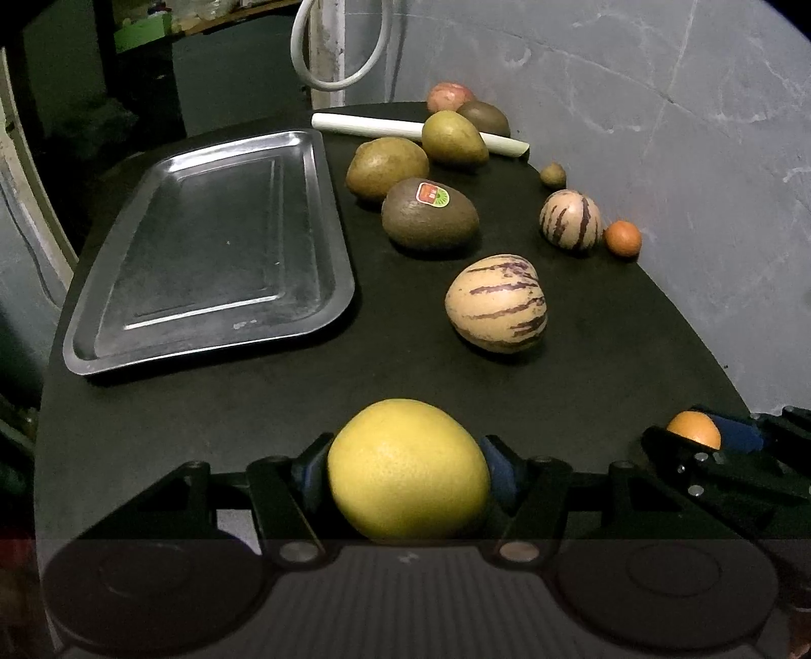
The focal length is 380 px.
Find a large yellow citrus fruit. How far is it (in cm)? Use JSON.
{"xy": [408, 469], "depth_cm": 11.4}
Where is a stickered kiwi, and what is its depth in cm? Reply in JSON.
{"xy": [430, 214], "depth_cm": 22.3}
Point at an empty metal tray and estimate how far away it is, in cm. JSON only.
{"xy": [213, 249], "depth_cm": 25.3}
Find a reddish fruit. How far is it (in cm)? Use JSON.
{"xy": [449, 97], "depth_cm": 38.8}
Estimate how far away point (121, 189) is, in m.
0.316
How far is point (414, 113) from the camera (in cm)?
44.5
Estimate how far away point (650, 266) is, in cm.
27.2
